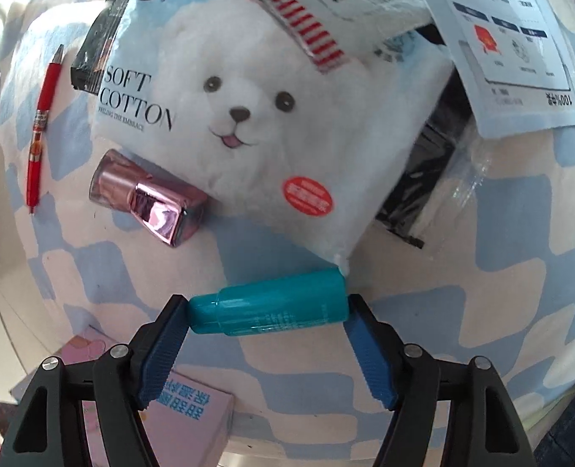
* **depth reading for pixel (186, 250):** 4.8 inches
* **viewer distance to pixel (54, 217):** 6.9 inches
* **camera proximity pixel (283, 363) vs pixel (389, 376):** pixel (389, 376)
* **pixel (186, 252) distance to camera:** 4.9 inches
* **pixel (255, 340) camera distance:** 5.1 inches
